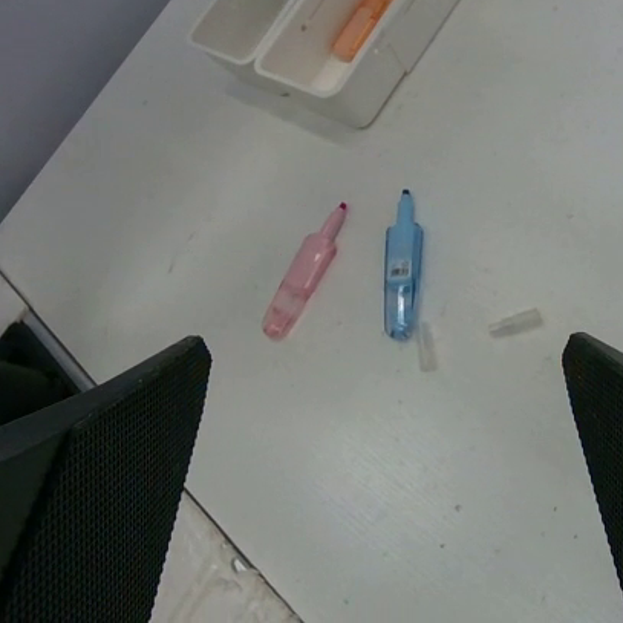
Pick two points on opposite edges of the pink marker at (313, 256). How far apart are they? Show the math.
Physical size ≈ 11.5 cm
Endpoints: (270, 337), (342, 204)
Apparent size = √((342 − 270)² + (337 − 204)²) = 151 px
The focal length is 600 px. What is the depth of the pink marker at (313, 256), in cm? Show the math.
Depth = focal length × physical size ÷ apparent size = 600 × 11.5 ÷ 151 = 45.7 cm
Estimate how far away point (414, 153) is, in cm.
46.7
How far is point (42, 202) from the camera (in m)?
0.638
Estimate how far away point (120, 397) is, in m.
0.104
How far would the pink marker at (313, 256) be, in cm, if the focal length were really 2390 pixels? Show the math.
Depth = focal length × physical size ÷ apparent size = 2390 × 11.5 ÷ 151 = 182.0 cm
